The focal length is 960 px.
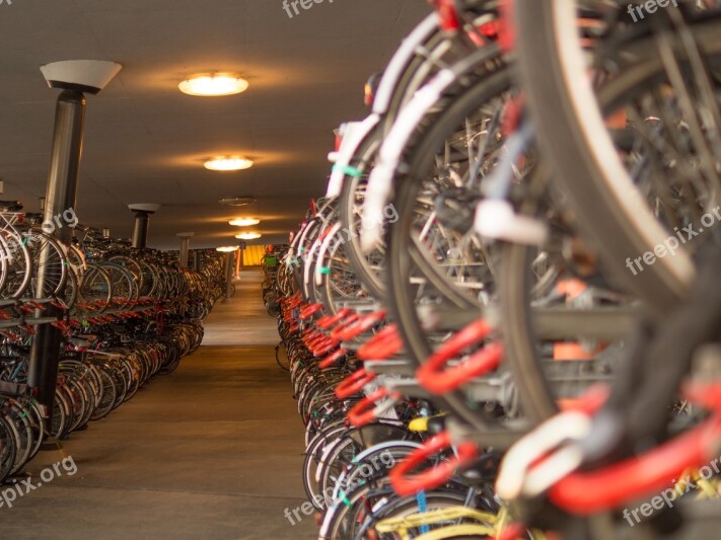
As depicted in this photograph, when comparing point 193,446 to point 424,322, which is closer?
point 424,322

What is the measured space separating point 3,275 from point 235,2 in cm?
284

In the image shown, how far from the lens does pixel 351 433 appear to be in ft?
18.1

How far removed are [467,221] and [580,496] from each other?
1237 mm

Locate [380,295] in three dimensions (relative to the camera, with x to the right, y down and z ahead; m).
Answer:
(0.06, 0.08, 2.87)

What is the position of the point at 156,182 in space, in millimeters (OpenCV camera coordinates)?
(-3369, -1442, 15856)

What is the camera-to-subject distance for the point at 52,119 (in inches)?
410

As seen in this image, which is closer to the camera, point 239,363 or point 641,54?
point 641,54

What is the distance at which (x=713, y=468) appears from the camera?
303 centimetres

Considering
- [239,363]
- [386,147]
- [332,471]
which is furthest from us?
[239,363]

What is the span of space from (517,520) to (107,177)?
14584mm

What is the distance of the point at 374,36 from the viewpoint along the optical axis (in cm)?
743

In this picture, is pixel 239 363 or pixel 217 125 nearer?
pixel 217 125

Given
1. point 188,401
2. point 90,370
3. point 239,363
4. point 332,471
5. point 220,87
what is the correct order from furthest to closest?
point 239,363, point 188,401, point 90,370, point 220,87, point 332,471

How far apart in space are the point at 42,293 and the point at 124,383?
130 inches

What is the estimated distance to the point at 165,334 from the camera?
55.1ft

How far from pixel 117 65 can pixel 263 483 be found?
3.73 m

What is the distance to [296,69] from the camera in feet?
27.7

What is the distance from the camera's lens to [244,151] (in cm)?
1294

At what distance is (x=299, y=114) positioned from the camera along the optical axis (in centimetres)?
1054

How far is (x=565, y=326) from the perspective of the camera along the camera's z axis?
1.47 metres

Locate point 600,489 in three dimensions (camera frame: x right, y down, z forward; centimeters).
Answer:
(24, 22, 98)

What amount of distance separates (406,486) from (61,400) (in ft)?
26.4
